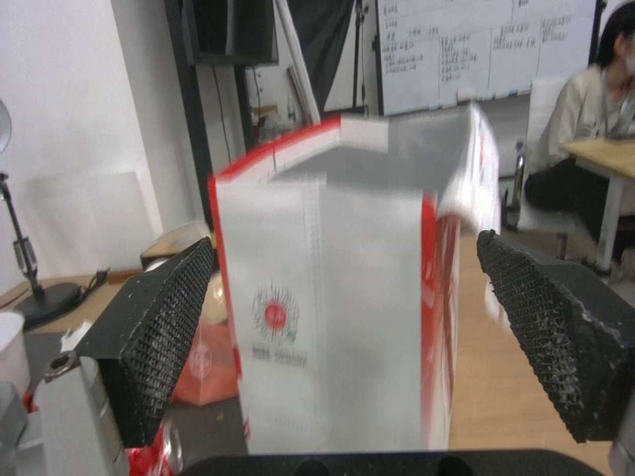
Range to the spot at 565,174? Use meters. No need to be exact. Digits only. 1.6
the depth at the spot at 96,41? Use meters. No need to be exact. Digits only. 0.7
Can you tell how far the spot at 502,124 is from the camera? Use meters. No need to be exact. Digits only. 2.8
